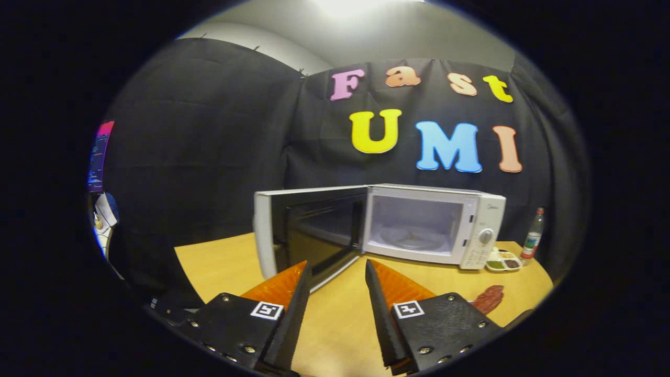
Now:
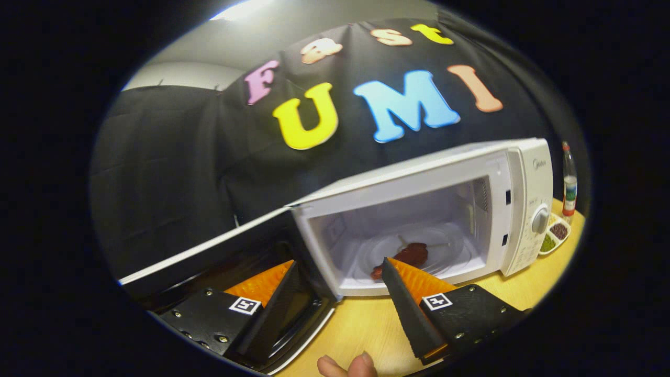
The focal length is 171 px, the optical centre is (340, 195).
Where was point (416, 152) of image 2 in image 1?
[440, 184]
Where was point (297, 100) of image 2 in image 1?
[372, 114]
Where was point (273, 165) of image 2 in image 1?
[335, 155]
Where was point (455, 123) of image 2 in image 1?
[476, 172]
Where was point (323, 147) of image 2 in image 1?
[379, 156]
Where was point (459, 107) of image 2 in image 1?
[485, 161]
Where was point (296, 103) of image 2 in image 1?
[370, 115]
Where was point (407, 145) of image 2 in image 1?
[436, 177]
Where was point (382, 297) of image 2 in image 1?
[384, 254]
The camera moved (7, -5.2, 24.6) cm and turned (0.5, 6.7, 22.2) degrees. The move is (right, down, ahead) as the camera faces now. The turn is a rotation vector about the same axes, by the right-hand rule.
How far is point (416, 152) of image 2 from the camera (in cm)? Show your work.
In image 1: (440, 184)
Lens distortion: too large to triangulate
Depth by eye ≈ 54.8 cm
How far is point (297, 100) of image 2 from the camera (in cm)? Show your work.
In image 1: (372, 114)
Lens distortion: too large to triangulate
Depth by eye ≈ 67.2 cm
